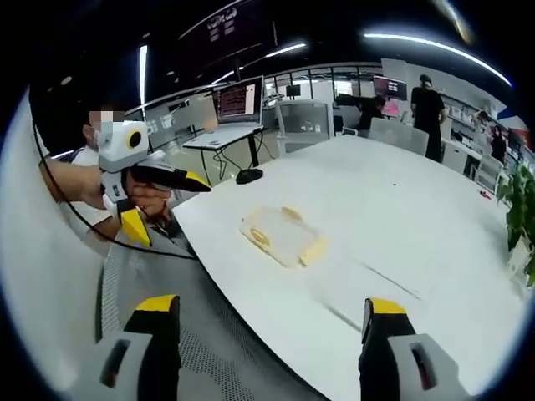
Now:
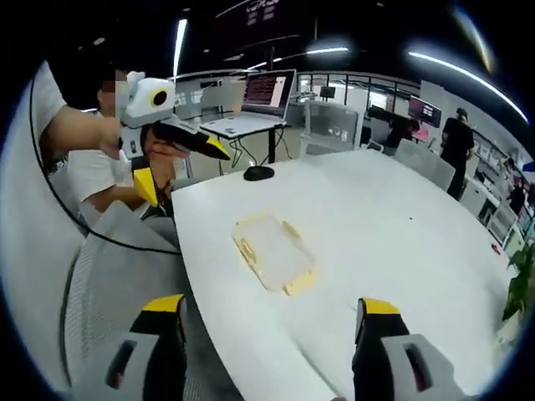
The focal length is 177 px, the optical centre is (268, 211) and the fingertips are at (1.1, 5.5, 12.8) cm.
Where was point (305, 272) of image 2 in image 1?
[313, 245]
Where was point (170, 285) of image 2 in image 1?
[195, 285]
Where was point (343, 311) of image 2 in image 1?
[356, 269]
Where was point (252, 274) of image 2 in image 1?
[268, 257]
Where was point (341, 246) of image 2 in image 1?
[339, 219]
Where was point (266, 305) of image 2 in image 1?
[285, 280]
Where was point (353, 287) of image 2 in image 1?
[360, 249]
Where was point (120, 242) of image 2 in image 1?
[143, 248]
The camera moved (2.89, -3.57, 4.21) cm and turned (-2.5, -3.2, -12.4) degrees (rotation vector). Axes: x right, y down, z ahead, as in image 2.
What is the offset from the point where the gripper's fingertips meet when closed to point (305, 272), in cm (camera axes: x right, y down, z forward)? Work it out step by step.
Same point in image 1: (313, 245)
Lens distortion: too large to triangulate
Depth ≈ 29.4 cm
Right of the camera ≈ 6.6 cm
Down from the camera ≈ 10.8 cm
Offset = (right, down, depth) - fingertips = (6.6, 10.8, 29.4) - (1.1, 5.5, 12.8) = (5.5, 5.3, 16.6) cm
Would closing now pinch that exact spot? no
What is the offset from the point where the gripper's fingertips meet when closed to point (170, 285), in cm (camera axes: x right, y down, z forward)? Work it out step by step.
Same point in image 1: (195, 285)
Lens distortion: too large to triangulate
Depth ≈ 25.9 cm
Right of the camera ≈ -17.4 cm
Down from the camera ≈ 13.1 cm
Offset = (right, down, depth) - fingertips = (-17.4, 13.1, 25.9) - (1.1, 5.5, 12.8) = (-18.5, 7.6, 13.1) cm
Would closing now pinch that exact spot? no
